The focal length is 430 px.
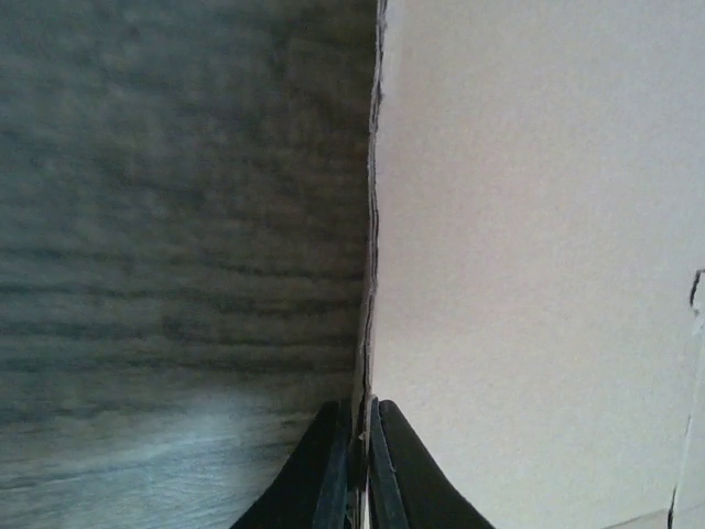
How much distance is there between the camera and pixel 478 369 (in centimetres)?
15.5

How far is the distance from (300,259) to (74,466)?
0.07m

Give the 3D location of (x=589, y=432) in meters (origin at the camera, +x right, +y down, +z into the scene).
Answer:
(0.101, 0.071, 0.186)

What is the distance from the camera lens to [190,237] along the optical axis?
108mm

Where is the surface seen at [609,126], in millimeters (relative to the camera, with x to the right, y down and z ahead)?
(99, -55, 167)

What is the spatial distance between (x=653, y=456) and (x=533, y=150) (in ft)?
0.55

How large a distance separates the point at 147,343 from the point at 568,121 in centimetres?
15.7

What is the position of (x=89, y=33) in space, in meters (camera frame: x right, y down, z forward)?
(-0.059, -0.052, 0.094)

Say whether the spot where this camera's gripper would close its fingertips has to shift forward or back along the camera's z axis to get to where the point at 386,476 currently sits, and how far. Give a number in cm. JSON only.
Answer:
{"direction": "back", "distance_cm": 3.3}

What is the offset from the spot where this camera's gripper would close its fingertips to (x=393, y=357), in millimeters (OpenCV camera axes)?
(11, -6, 44)

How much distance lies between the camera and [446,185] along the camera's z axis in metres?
0.14

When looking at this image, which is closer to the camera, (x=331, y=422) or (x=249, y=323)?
(x=331, y=422)

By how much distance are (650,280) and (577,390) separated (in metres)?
0.06

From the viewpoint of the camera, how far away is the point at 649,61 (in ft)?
0.56

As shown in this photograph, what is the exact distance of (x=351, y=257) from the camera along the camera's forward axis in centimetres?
12.7

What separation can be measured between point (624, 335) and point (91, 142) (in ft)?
0.68

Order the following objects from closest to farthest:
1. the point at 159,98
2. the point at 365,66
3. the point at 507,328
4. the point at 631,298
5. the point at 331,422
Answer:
1. the point at 331,422
2. the point at 159,98
3. the point at 365,66
4. the point at 507,328
5. the point at 631,298

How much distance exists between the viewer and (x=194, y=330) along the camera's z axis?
0.364ft

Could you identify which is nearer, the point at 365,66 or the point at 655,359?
the point at 365,66

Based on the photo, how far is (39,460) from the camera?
10.0cm

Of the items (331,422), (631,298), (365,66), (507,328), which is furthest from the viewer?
(631,298)

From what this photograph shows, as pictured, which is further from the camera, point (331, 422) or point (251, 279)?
point (251, 279)

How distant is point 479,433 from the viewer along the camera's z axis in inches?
6.26

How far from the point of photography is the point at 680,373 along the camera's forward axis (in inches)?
8.15

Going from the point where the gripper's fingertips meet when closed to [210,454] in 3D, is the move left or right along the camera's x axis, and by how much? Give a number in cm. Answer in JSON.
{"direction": "left", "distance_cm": 4.0}

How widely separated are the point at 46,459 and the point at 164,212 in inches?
2.53

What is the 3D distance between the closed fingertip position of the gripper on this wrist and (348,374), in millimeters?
37
